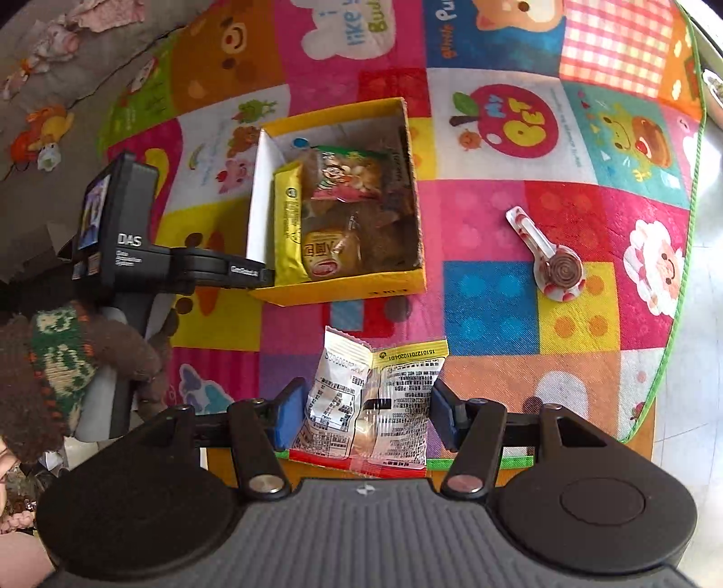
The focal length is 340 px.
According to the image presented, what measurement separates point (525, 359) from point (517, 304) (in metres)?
0.055

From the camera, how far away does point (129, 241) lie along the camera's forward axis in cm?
15.9

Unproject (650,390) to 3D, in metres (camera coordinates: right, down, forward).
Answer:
(0.313, 0.095, 0.268)

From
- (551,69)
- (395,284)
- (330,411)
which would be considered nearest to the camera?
(330,411)

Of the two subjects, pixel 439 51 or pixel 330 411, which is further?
pixel 439 51

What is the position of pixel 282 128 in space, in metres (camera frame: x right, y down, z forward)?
(-0.092, -0.191, 0.326)

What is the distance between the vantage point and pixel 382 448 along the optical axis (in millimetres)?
121

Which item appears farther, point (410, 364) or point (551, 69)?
point (551, 69)

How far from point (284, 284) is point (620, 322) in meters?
0.352

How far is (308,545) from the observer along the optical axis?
1.64 inches

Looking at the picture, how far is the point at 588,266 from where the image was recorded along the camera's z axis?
30.8 cm

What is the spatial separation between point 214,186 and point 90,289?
305mm

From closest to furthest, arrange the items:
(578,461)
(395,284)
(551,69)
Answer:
1. (578,461)
2. (395,284)
3. (551,69)

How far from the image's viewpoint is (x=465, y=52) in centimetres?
35.3

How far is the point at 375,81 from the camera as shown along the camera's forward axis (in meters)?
0.398

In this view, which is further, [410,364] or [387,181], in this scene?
[387,181]

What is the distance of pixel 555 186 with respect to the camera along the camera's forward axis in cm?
32.9

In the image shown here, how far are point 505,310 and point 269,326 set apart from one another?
0.248 m

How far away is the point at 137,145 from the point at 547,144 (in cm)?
65.1

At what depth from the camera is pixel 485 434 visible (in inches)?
2.96

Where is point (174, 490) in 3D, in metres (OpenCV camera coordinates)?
(-0.036, 0.034, 0.049)

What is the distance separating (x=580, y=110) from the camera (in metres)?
0.340

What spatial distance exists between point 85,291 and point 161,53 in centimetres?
48.2
